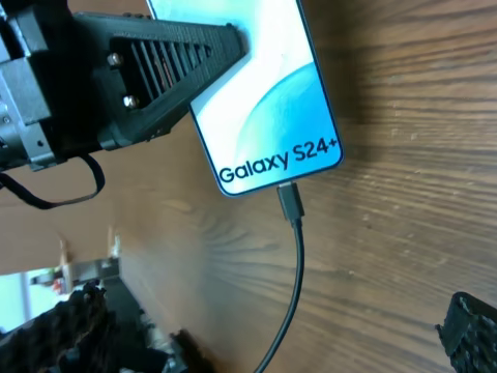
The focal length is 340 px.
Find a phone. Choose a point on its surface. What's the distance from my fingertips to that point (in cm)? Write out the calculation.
Where the fingertips would meet: at (284, 308), depth ≈ 9.5 cm
Phone: at (265, 122), depth ≈ 18.4 cm
Ahead = object depth - fingertip depth = 18.4 - 9.5 = 8.9 cm
Right of the fingertips ≈ -1.0 cm
Down from the fingertips ≈ -6.9 cm
Total distance = √(ahead² + right² + down²) = √(8.9² + (-1.0)² + (-6.9)²) = 11.3 cm
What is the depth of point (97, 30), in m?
0.16
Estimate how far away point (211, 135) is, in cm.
19.0
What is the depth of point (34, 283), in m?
2.67
